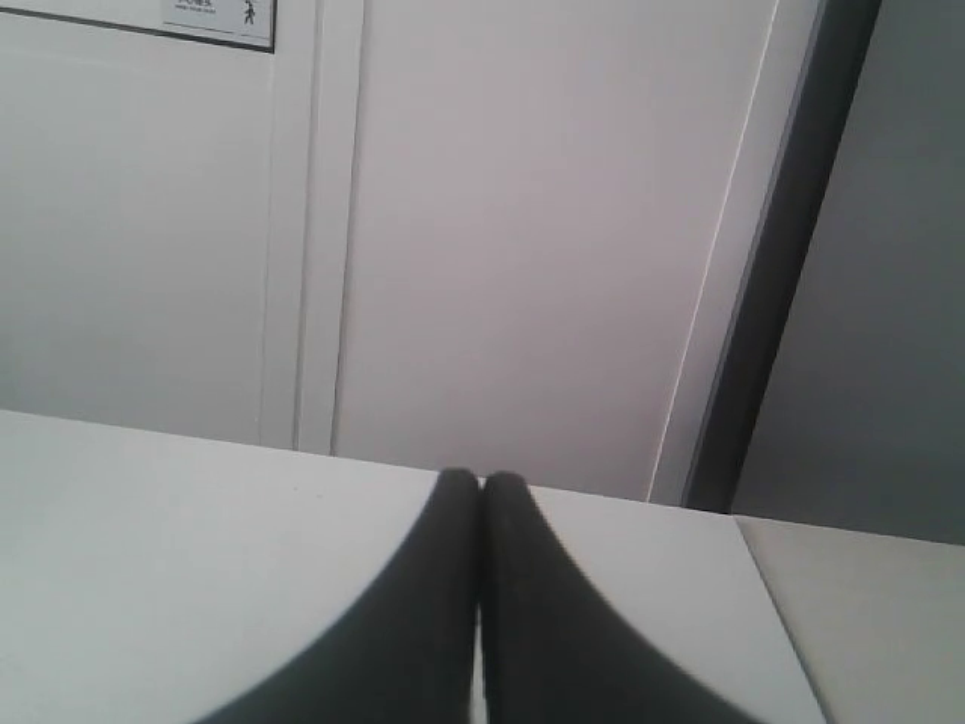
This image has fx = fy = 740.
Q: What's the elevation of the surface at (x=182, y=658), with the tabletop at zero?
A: About 0.0 centimetres.
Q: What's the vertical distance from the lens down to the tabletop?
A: About 41.5 centimetres.
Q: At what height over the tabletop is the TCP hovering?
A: About 34.4 centimetres.
